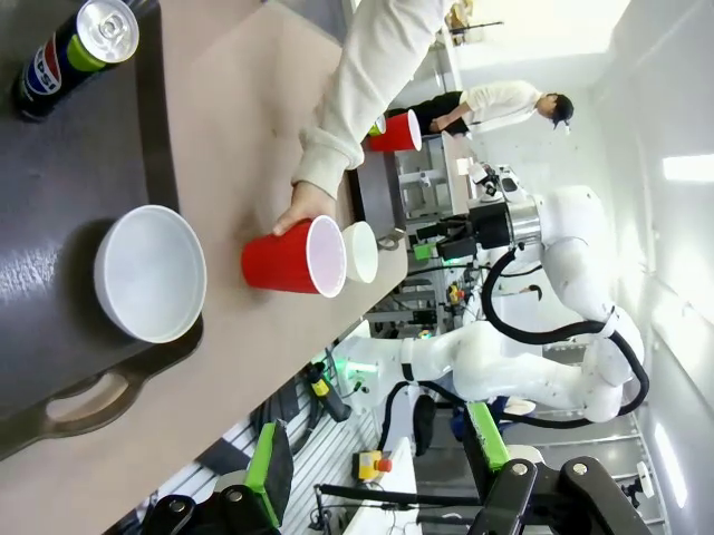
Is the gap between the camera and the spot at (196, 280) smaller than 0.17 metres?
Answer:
No.
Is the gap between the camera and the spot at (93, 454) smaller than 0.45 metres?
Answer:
Yes.
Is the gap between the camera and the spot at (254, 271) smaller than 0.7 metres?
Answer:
Yes.
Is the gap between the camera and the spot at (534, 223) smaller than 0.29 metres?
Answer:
No.
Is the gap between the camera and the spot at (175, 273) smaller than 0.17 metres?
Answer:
No.
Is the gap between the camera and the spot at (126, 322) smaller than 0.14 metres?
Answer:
No.
